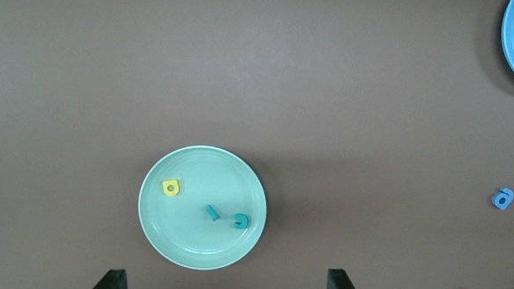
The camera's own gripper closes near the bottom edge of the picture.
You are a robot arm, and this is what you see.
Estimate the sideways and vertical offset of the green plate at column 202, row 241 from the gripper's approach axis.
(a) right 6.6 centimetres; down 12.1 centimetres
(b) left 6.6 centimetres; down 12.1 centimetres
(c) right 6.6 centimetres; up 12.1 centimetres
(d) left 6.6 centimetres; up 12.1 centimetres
(b)
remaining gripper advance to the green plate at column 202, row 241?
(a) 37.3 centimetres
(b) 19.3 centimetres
(a)
